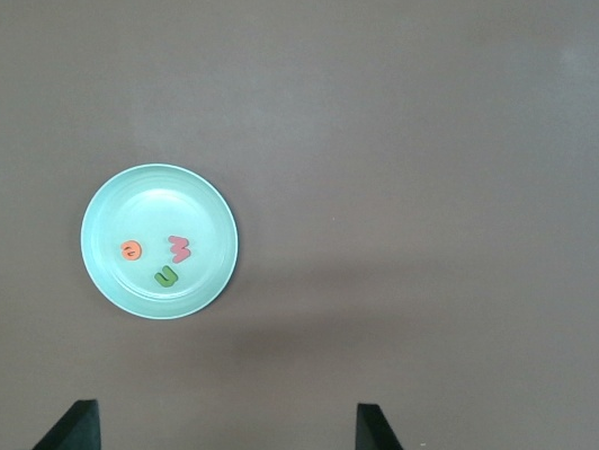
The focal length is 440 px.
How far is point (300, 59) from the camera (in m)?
0.536
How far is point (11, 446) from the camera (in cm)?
62.2
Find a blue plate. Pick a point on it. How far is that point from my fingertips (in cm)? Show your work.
Where the fingertips would meet: pixel (232, 412), depth ≈ 16.4 cm
Blue plate: pixel (159, 235), depth ≈ 56.9 cm
Ahead = object depth − fingertip depth = 56.9 − 16.4 = 40.5 cm
Right of the fingertips ≈ -12.1 cm
Down from the fingertips ≈ -8.3 cm
Distance = √(ahead² + right² + down²) = √(40.5² + (-12.1)² + (-8.3)²) = 43.1 cm
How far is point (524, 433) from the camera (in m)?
0.608
